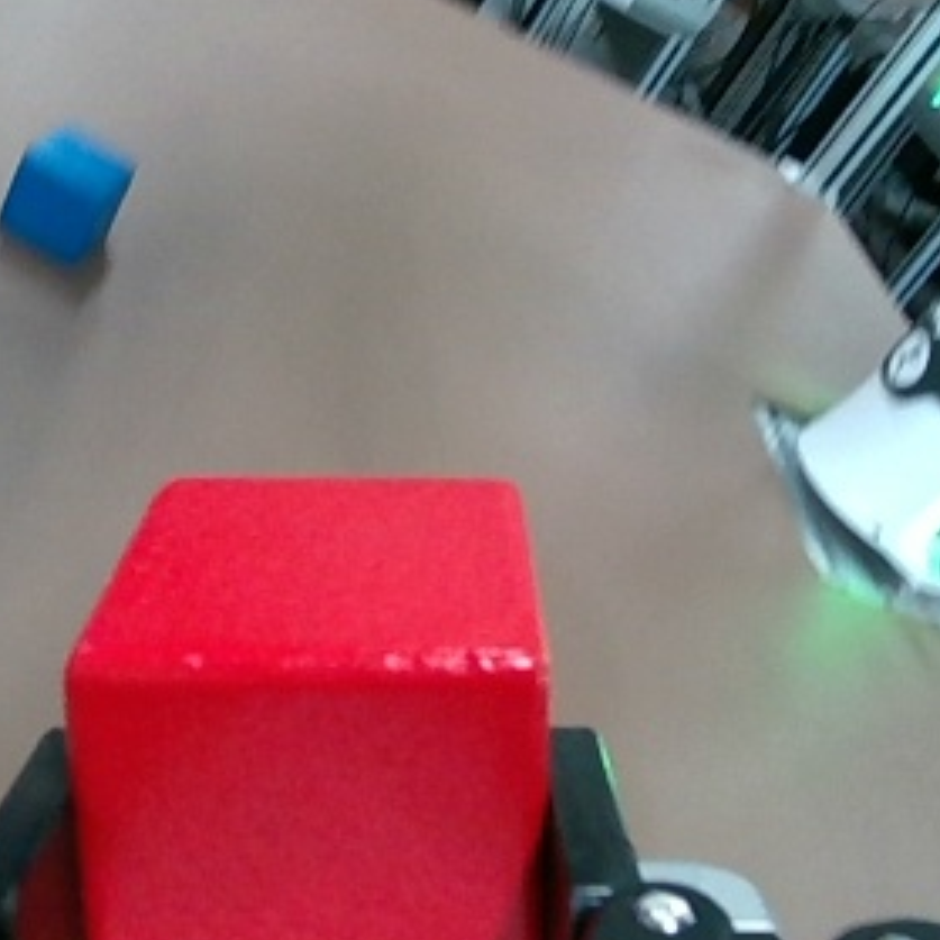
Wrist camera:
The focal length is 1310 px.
Operator: If the blue block @ (69, 186) and the red block @ (308, 726) were both pushed rightward across the camera's view, which of the red block @ (308, 726) or the blue block @ (69, 186) would be in the lead?
Robot: the red block
Operator: Viewed from the camera, which direction does the red block @ (308, 726) move if it trades places with the blue block @ (69, 186): left or right?
Robot: left
Operator: A rangefinder aimed at the red block @ (308, 726) accidentally measured the blue block @ (69, 186) instead. Is the resulting reading for the red block @ (308, 726) too high or too low?
Robot: too high
Operator: Suppose scene points in front of the lens get negative z values. Which object's z is the minimum of the two, the red block @ (308, 726) or the blue block @ (69, 186)?
Robot: the blue block
